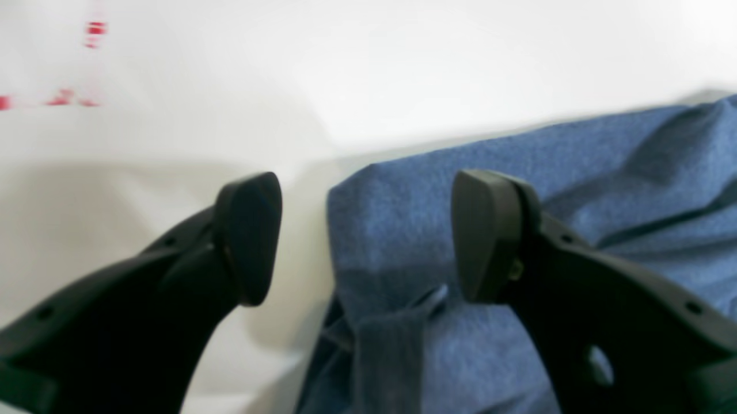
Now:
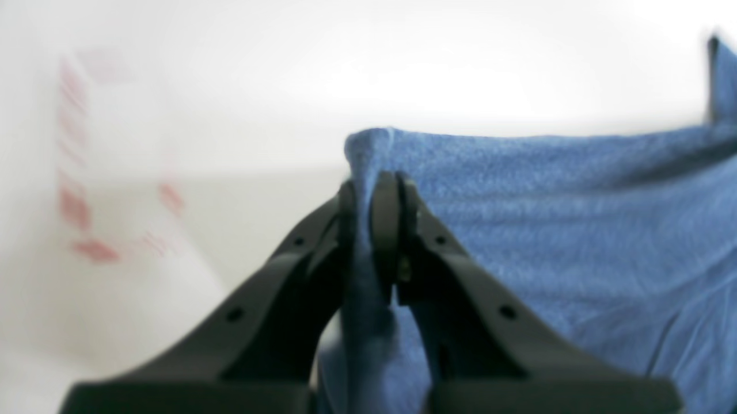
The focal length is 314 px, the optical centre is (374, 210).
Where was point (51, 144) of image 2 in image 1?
out of view
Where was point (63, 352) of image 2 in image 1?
out of view
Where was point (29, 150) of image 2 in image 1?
out of view
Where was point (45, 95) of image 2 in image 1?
out of view
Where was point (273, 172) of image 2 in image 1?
out of view
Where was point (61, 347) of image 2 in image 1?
out of view
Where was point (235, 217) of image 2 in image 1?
[178, 35]
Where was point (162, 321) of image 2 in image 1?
[52, 191]
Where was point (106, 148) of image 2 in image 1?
out of view
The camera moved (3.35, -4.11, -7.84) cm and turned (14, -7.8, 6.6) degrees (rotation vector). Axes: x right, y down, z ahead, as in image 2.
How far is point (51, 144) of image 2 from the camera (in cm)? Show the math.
Match in image 1: out of view, so can't triangulate
Depth ~ 27.1 cm
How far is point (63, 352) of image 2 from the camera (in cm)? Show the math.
Match in image 1: out of view, so can't triangulate
Depth ~ 23.5 cm
